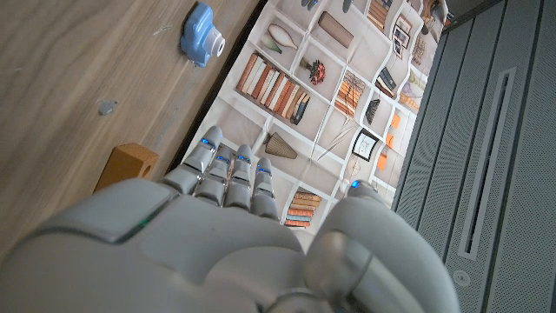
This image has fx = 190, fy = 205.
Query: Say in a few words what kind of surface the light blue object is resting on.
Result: a wooden surface
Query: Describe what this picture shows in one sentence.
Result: A grey robotic hand reaches over a wooden surface with a blue object and an orange-brown block on it, beside a printed image of shelves holding books and ornaments and a grey perforated metal panel.
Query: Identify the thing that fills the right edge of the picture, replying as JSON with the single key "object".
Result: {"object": "grey perforated metal panel"}
Query: Which of point (387, 161) and point (471, 216) is the camera farther from?
Result: point (471, 216)
Query: Which is nearer to the camera, would you say: point (472, 63) or the small orange block near (131, 165)?
Result: the small orange block near (131, 165)
